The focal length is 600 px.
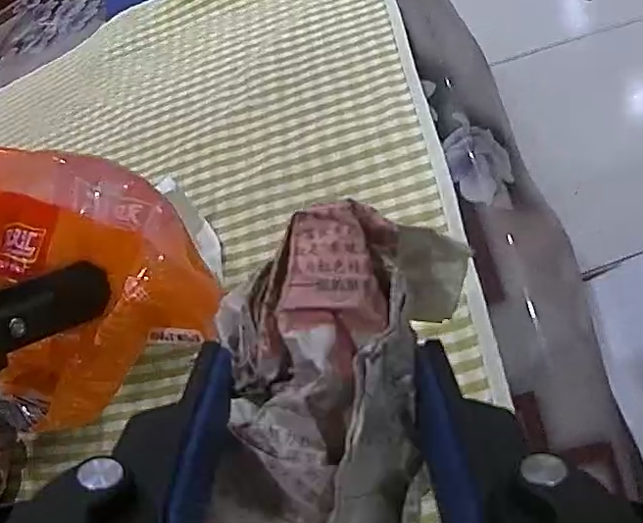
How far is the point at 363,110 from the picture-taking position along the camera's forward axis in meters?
0.343

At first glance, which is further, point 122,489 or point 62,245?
point 62,245

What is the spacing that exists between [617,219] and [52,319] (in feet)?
3.566

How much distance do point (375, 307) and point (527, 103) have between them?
1.265m

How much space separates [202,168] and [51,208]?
0.204 meters

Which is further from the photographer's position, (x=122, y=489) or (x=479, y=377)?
(x=479, y=377)

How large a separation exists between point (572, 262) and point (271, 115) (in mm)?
202

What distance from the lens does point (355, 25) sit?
0.387 meters

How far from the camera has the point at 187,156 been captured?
37.9cm

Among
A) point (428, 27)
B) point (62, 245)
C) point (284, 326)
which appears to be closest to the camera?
point (284, 326)

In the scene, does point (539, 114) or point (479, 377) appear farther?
point (539, 114)

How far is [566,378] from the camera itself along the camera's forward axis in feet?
0.758

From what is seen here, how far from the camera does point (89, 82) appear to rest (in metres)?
0.482

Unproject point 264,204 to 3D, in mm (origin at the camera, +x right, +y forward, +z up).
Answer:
(-32, 333, 31)

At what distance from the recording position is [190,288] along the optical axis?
175 millimetres

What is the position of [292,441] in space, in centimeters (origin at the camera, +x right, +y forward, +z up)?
(-0.5, 11.1, -3.4)

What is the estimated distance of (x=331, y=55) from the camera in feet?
1.246

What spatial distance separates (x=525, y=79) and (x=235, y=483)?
135.2 cm

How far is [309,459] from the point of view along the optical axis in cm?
11.0

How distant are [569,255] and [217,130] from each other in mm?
230

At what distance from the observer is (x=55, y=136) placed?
46.1 centimetres

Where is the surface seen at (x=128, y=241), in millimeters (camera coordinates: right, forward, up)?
(-56, 172, 5)

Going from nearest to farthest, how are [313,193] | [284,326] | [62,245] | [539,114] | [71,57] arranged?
[284,326], [62,245], [313,193], [71,57], [539,114]
